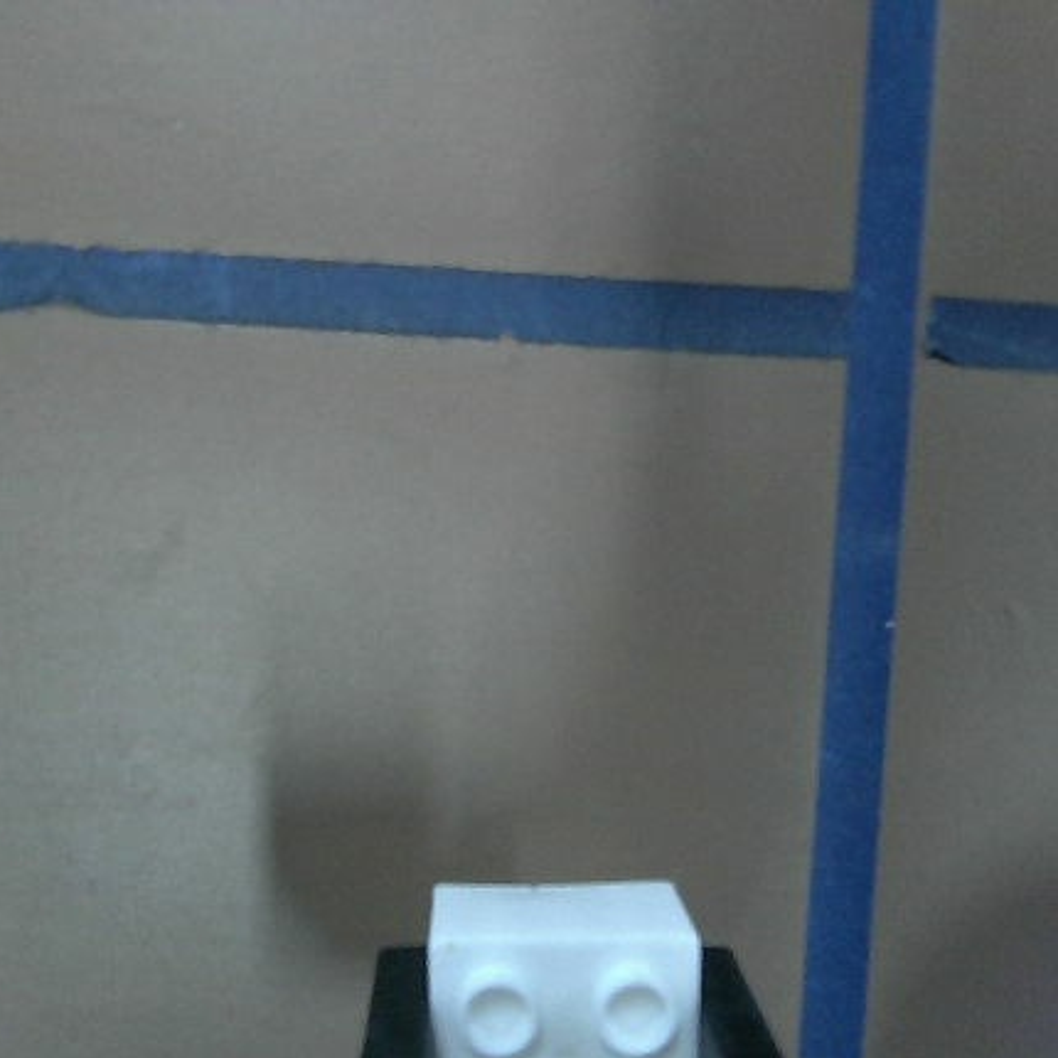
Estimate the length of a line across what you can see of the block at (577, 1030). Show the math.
Physical size ≈ 3.2 cm
Edge pixels: (434, 1030), (697, 1030)
Size in the image = 697 - 434 = 263 px
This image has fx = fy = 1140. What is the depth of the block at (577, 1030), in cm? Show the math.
Depth = focal length × physical size / size in the image = 1140 × 3.2 / 263 = 13.9 cm
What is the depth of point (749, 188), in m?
0.17
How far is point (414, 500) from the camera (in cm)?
17.2
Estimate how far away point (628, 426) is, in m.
0.17
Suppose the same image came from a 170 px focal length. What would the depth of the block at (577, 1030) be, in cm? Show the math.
Depth = focal length × physical size / size in the image = 170 × 3.2 / 263 = 2.1 cm
